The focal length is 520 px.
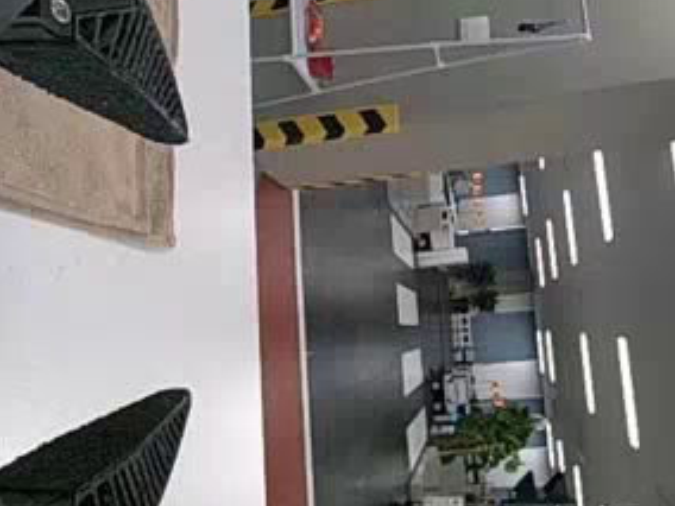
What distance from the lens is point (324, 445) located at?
11.377 feet

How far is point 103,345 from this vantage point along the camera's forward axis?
40.0 centimetres

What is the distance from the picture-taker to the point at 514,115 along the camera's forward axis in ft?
7.229

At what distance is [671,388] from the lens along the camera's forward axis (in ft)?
14.154

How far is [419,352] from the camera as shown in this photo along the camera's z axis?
323.64 inches

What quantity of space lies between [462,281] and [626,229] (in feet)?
18.762

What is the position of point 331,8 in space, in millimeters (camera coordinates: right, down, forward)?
(-22, -1123, 2397)

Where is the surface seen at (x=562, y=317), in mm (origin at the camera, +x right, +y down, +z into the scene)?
(4337, 1238, 9541)

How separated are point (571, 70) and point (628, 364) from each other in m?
4.766

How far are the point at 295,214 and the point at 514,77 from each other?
1.659 m

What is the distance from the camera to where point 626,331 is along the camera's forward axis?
5606mm

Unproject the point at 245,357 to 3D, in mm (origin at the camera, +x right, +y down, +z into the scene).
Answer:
(-106, 124, 621)

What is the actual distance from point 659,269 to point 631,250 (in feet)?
2.863

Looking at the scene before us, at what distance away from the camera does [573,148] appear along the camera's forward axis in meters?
2.638

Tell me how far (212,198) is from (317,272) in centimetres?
311.3

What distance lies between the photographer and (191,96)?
1.857ft

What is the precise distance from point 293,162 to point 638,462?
544.3 cm

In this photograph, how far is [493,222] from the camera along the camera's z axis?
34.725ft

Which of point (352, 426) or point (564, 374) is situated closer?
point (352, 426)

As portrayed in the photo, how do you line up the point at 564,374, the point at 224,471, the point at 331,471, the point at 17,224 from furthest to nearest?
the point at 564,374 → the point at 331,471 → the point at 224,471 → the point at 17,224

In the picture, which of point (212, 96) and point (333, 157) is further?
point (333, 157)

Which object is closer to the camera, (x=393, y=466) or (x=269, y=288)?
(x=269, y=288)

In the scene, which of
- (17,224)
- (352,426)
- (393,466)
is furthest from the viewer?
(393,466)
